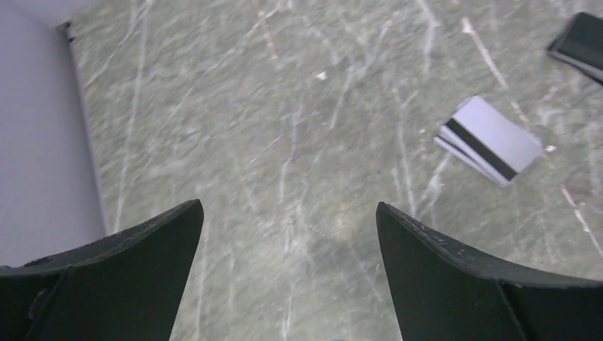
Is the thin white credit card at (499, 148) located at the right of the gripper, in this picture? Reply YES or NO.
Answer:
YES
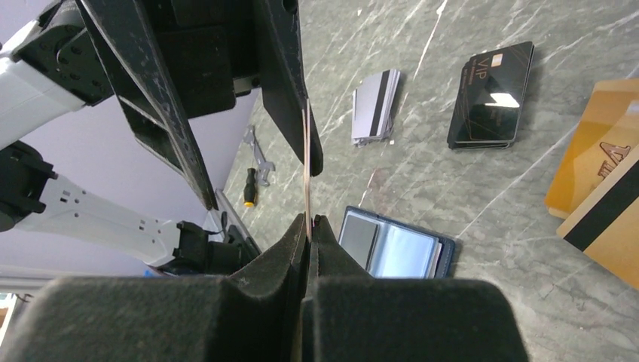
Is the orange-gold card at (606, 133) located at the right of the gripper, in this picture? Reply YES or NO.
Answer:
YES
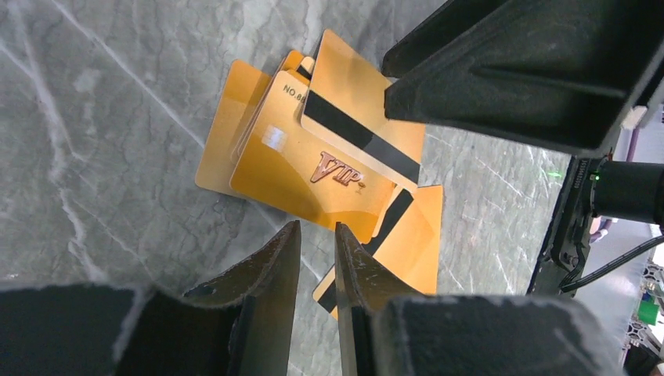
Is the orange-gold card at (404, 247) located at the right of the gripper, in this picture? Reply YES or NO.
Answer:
YES
